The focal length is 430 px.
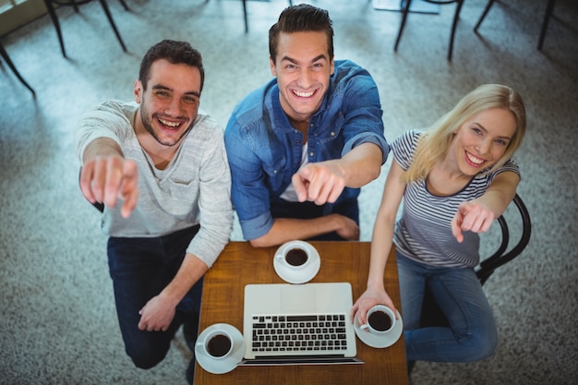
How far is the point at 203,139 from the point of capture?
146cm

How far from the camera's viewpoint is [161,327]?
1541 millimetres

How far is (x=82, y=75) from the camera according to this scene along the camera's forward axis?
301 centimetres

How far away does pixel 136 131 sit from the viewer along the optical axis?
146 cm

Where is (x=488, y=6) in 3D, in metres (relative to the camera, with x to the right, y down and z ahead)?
(1.45, -1.35, 3.09)

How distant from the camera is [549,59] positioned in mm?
3045

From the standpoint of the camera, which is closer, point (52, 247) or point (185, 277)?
point (185, 277)

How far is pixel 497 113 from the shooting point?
135 centimetres

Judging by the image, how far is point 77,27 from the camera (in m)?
3.32

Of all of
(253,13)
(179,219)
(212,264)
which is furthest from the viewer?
(253,13)

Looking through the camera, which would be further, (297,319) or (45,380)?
(45,380)

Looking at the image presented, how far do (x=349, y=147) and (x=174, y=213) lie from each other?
73 cm

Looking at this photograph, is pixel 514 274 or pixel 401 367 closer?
pixel 401 367

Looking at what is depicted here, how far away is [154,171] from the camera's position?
1.47 metres

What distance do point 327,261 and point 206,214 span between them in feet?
1.56

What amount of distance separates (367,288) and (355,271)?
0.08 m

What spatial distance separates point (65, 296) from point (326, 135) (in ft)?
5.02

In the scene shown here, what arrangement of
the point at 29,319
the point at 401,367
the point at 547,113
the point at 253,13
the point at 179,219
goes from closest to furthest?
the point at 401,367 → the point at 179,219 → the point at 29,319 → the point at 547,113 → the point at 253,13

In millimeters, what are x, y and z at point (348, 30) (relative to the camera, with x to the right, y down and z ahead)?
(460, -1256, 3287)

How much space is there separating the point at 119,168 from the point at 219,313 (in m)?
0.58

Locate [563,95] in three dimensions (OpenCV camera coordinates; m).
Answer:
(1.84, -0.65, 2.85)

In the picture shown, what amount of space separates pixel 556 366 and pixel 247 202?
1.56 m

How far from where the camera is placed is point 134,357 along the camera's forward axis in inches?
65.6
